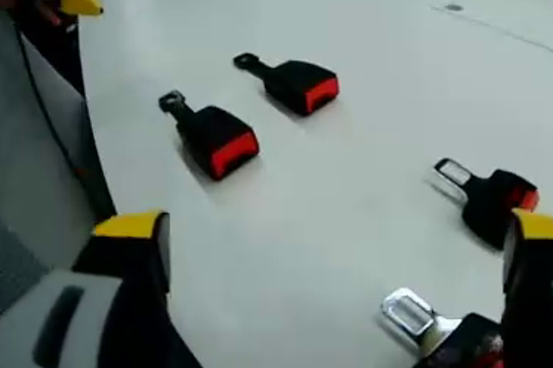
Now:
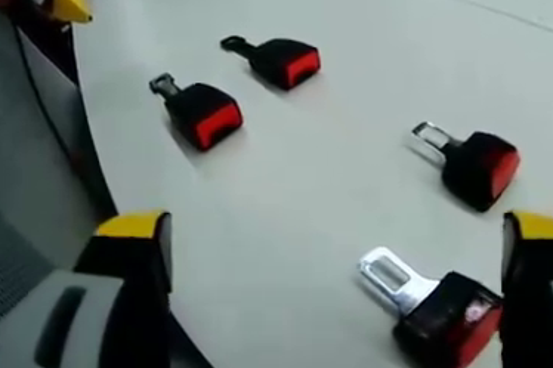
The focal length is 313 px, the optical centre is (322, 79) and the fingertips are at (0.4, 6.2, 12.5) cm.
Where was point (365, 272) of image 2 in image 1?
[388, 313]
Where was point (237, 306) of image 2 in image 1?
[257, 342]
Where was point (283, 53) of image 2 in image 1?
[300, 78]
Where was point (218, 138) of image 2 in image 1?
[233, 167]
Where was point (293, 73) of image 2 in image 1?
[311, 99]
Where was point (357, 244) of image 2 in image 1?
[376, 282]
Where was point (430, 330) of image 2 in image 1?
out of view
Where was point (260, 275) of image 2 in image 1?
[279, 313]
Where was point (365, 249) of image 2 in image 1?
[388, 290]
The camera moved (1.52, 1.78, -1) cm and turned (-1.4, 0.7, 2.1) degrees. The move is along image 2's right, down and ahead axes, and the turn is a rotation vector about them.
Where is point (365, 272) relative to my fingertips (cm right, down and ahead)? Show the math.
Match in image 1: (388, 313)
Lens distortion: too large to triangulate
Depth ≈ 15.3 cm
Right of the camera ≈ 2.5 cm
Down from the camera ≈ 11.0 cm
From the fingertips = (right, down, depth) - fingertips = (2.5, 11.0, 15.3) - (0.4, 6.2, 12.5) = (2.1, 4.8, 2.8) cm
Would the fingertips close on that exact spot? no
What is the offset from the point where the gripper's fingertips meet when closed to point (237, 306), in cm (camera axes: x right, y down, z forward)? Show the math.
Match in image 1: (257, 342)
Lens distortion: too large to triangulate
Depth ≈ 14.0 cm
Right of the camera ≈ -4.9 cm
Down from the camera ≈ 13.0 cm
From the fingertips = (right, down, depth) - fingertips = (-4.9, 13.0, 14.0) - (0.4, 6.2, 12.5) = (-5.3, 6.8, 1.5) cm
Would the fingertips close on that exact spot? no
